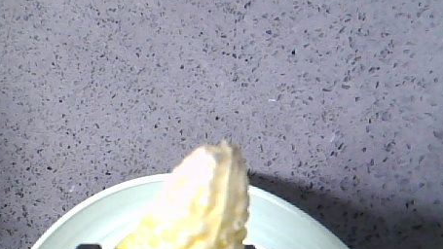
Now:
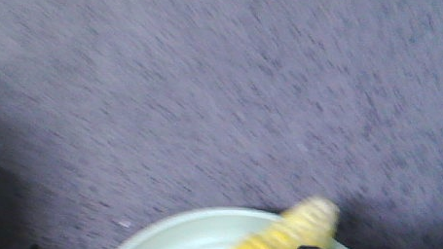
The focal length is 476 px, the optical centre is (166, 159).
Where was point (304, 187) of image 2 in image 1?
[272, 145]
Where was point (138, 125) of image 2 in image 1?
[91, 79]
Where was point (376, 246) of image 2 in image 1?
[353, 214]
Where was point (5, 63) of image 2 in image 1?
out of view
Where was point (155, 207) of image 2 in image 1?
[104, 170]
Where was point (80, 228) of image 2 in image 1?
[23, 194]
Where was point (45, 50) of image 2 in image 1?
out of view
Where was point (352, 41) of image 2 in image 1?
out of view
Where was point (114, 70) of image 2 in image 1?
[66, 17]
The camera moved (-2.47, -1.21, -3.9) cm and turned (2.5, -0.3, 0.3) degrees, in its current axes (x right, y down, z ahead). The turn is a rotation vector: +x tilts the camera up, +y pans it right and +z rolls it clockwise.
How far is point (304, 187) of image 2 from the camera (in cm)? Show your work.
In image 1: (272, 145)
Lens distortion: small
Without the rotation = (272, 145) rotated by (-2.5, 0.3, -0.3) degrees = (275, 165)
Disparity in x = 275 − 304 = -29 px
Pixels from centre = 275 − 166 = 109 px
Depth = (focal length × move right − pixels from centre × move ahead) / disparity = (476 × (-2.47) − 109 × (-3.9)) / (-29) = (-1175.72 − (-425.1)) / (-29) = -750.62 / (-29) = 25.9 cm
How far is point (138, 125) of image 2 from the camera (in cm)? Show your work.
In image 1: (91, 79)
Lens distortion: small
Without the rotation = (91, 79) rotated by (-2.5, 0.3, -0.3) degrees = (94, 101)
Disparity in x = 94 − 138 = -44 px
Pixels from centre = 94 − 166 = -72 px
Depth = (focal length × move right − pixels from centre × move ahead) / disparity = (476 × (-2.47) − (-72) × (-3.9)) / (-44) = (-1175.72 − 280.8) / (-44) = -1456.52 / (-44) = 33.1 cm
